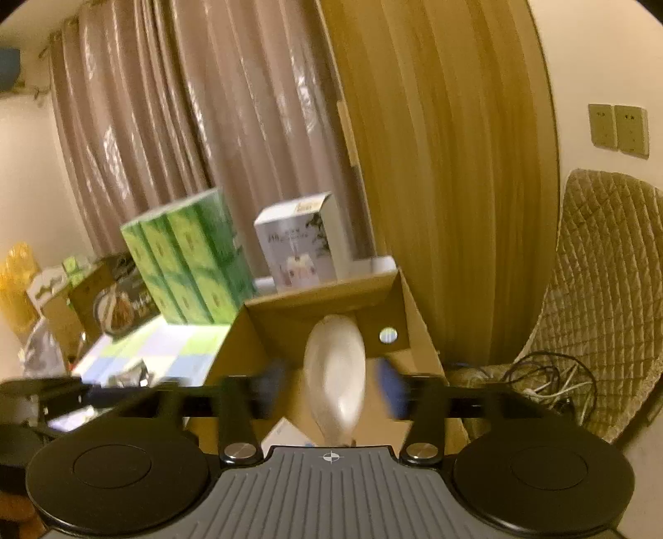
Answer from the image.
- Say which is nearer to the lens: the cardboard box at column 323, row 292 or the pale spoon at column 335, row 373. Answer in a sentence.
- The pale spoon is nearer.
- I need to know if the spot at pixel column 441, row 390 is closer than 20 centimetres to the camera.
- yes
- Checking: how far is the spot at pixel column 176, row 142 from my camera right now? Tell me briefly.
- About 133.9 centimetres.
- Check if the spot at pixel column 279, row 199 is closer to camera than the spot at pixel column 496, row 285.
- no
